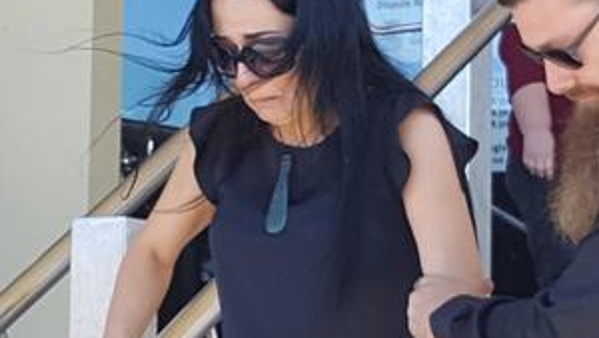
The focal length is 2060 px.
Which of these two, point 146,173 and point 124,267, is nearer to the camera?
point 124,267

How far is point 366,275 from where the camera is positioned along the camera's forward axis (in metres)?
2.69

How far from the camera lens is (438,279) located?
2501mm

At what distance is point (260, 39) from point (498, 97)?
4.24m

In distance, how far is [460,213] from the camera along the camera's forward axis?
8.82 feet

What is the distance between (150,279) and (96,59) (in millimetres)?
4662

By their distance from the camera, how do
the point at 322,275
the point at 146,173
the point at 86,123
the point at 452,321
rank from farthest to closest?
the point at 86,123
the point at 146,173
the point at 322,275
the point at 452,321

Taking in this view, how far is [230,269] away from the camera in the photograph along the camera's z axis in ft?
9.11

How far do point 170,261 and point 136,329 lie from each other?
0.12m

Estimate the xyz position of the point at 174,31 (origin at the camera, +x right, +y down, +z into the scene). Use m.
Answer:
(-0.49, -0.54, 8.14)

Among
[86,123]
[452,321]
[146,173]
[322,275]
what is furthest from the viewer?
[86,123]

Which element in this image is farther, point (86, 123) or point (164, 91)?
point (86, 123)

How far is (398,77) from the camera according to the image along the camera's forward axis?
2844 mm

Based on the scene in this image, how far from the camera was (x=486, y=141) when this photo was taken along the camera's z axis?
15.1 feet

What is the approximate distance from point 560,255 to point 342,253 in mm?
753

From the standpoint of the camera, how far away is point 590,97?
2.21 meters

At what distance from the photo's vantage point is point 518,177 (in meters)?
4.67

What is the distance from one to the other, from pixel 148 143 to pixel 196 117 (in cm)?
486

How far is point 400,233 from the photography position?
274 cm

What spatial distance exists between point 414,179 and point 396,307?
17 cm

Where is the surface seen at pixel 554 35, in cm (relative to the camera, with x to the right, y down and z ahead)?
(27, -14, 219)

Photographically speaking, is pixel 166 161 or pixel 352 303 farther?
pixel 166 161

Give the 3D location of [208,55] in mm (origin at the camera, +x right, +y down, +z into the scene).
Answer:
(-123, -154, 2796)
